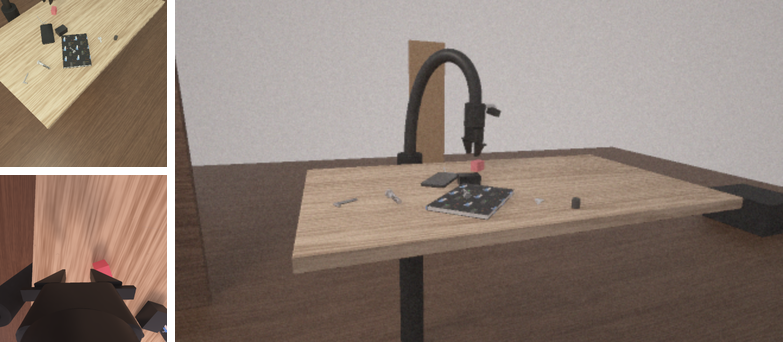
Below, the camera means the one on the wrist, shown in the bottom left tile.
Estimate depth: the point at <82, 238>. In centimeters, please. It's 16.2 cm away.
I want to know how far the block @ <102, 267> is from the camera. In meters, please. 0.149 m, roughly.
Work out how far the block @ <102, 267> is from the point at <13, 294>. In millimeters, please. Close to 245 mm.
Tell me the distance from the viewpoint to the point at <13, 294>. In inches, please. Looks like 8.7 in.
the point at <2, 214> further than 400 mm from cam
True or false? true
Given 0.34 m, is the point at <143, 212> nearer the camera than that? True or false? true
